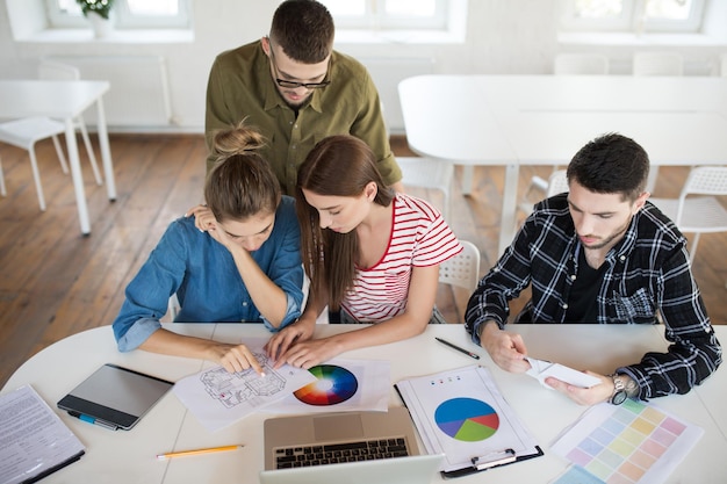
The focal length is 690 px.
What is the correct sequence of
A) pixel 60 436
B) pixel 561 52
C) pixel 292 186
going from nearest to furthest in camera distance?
pixel 60 436 → pixel 292 186 → pixel 561 52

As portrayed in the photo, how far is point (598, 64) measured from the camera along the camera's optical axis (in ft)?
14.9

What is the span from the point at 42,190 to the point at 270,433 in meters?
3.44

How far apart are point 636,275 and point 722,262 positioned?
2.24 metres

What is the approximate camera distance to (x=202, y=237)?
1.79m

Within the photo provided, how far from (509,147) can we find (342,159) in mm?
1629

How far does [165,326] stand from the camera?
1793 millimetres

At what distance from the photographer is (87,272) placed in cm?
348

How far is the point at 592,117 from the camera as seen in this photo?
138 inches

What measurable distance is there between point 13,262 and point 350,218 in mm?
2554

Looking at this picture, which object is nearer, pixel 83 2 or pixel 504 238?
pixel 504 238

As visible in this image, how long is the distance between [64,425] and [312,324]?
2.09 ft

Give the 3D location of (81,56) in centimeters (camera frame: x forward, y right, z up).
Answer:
(492, -202, 133)

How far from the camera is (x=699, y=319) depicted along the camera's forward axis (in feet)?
5.46

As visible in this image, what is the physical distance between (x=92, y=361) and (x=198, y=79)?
369 cm

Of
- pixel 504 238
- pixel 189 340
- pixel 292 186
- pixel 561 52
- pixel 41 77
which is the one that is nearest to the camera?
pixel 189 340

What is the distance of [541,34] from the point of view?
492 centimetres

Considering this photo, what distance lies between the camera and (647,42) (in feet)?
16.6

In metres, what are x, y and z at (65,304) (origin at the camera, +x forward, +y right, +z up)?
(3.22, -1.39, -0.29)

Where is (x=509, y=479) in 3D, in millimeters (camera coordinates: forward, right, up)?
(1363, 289, -472)

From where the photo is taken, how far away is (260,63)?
2.18 metres

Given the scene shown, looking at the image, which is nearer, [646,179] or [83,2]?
[646,179]
